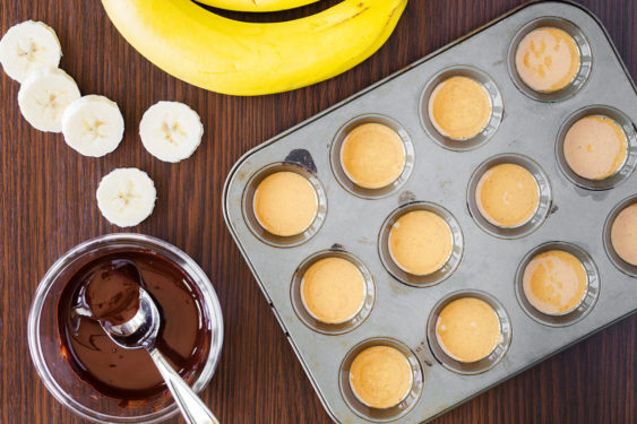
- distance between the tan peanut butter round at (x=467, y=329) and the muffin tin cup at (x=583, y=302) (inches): 3
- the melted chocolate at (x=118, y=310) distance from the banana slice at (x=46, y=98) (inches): 5
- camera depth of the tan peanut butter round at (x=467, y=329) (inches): 20
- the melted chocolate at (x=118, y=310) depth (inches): 17
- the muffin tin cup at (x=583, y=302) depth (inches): 20
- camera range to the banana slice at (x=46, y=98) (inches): 20
